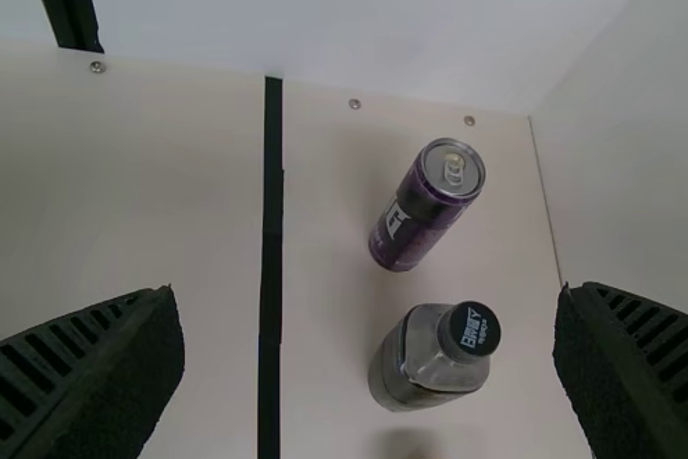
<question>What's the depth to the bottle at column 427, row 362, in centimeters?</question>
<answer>Around 38.1 centimeters</answer>
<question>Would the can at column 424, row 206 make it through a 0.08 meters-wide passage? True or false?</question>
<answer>True</answer>
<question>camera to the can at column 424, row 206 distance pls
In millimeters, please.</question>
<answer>Around 432 millimeters</answer>
